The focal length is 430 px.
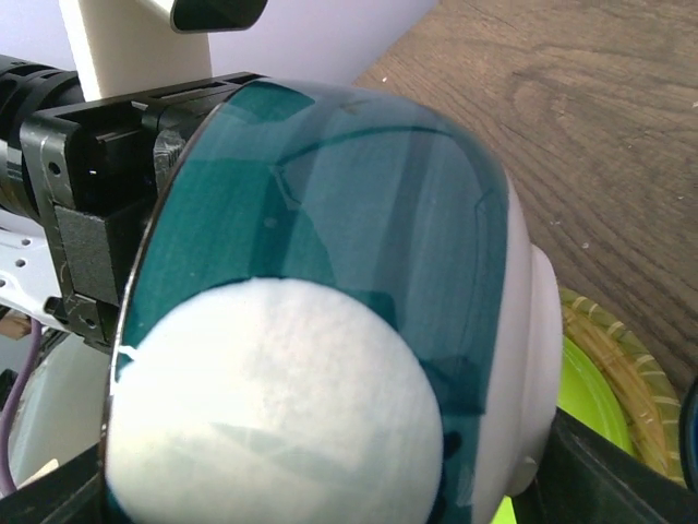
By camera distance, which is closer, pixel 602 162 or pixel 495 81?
pixel 602 162

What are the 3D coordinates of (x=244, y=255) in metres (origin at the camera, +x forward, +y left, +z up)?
(0.061, 0.015, 0.001)

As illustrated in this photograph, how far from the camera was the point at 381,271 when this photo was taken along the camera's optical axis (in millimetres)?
61

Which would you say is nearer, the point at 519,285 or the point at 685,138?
the point at 519,285

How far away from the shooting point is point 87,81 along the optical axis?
122 mm

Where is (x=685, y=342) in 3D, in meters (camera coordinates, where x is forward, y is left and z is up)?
(0.201, -0.162, -0.038)

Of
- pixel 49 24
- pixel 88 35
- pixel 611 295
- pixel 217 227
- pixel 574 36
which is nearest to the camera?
pixel 217 227

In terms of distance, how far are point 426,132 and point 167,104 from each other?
74 mm

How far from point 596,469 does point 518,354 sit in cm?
2.0

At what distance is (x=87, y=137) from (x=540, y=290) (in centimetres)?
10.3

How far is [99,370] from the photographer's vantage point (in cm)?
58.7

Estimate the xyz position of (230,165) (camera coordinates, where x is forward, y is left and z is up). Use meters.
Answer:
(0.066, 0.018, 0.015)

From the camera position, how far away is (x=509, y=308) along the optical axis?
6.6 centimetres

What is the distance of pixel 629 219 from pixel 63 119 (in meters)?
0.27

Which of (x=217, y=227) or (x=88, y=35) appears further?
(x=88, y=35)

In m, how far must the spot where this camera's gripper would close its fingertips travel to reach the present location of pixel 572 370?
0.14

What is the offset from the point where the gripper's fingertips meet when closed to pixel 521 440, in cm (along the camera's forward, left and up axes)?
(-2.4, -2.8, 0.4)

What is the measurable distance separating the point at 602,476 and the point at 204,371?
59 millimetres

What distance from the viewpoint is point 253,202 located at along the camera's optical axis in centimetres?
6.3

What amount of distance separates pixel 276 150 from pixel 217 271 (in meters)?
0.02

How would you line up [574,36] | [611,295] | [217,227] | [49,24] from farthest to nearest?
[49,24]
[574,36]
[611,295]
[217,227]

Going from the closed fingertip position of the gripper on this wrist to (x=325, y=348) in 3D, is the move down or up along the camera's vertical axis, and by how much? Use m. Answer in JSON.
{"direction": "up", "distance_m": 0.023}

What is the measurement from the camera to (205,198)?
0.06 meters

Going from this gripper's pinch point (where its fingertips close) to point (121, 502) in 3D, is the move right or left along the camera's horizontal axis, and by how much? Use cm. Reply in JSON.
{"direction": "left", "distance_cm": 3.3}

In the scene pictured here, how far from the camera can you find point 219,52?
532mm

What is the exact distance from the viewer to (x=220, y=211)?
6.3 centimetres

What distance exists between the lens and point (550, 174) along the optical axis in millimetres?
293
